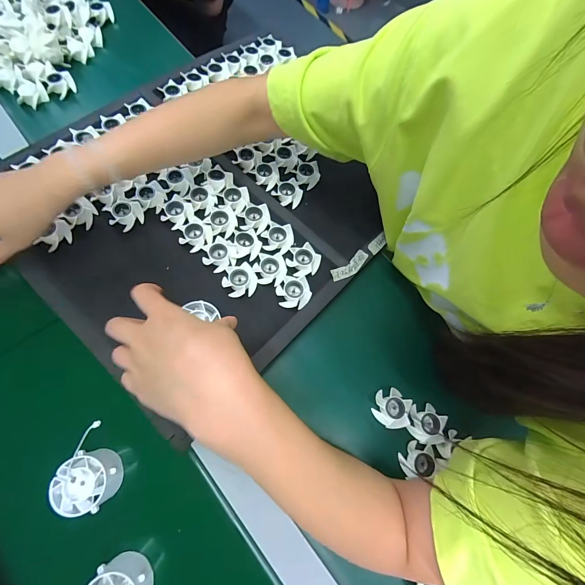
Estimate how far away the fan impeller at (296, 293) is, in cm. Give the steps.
Edge pixels: (275, 293), (312, 293)
True size ~ 4.4 cm
Size in pixels = 312 - 275 = 37 px
Focal length ~ 300 px
Depth = focal length * true size / size in pixels = 300 * 4.4 / 37 = 35.7 cm
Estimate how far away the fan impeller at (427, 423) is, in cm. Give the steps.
Edge pixels: (428, 402), (428, 444)
True size ~ 4.8 cm
Size in pixels = 444 - 402 = 42 px
Depth = focal length * true size / size in pixels = 300 * 4.8 / 42 = 34.3 cm
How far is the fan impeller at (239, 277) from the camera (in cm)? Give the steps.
Edge pixels: (221, 279), (257, 279)
True size ~ 4.4 cm
Size in pixels = 257 - 221 = 36 px
Depth = focal length * true size / size in pixels = 300 * 4.4 / 36 = 36.7 cm
